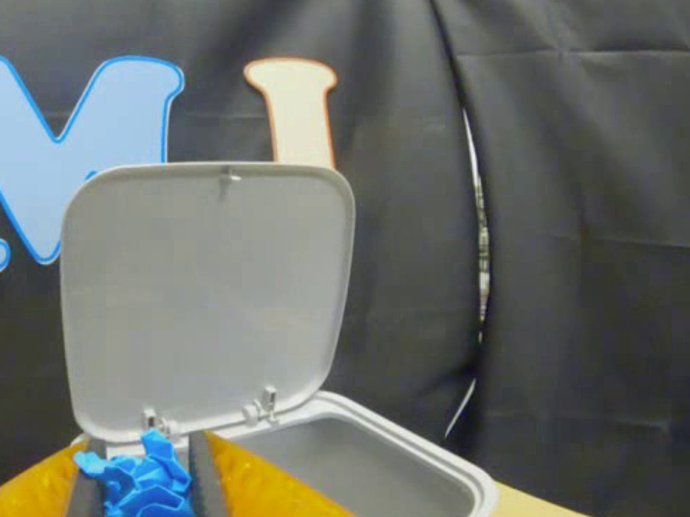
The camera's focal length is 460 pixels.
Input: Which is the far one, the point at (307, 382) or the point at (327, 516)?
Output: The point at (307, 382) is the farther one.
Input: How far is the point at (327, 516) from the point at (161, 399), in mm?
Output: The distance is about 209 mm.
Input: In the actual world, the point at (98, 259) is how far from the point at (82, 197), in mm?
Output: Approximately 42 mm.
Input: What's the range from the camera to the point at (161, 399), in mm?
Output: About 270 mm.
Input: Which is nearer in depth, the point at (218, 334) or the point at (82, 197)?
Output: I'd say the point at (82, 197).
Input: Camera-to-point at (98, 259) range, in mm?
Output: Estimated at 226 mm.
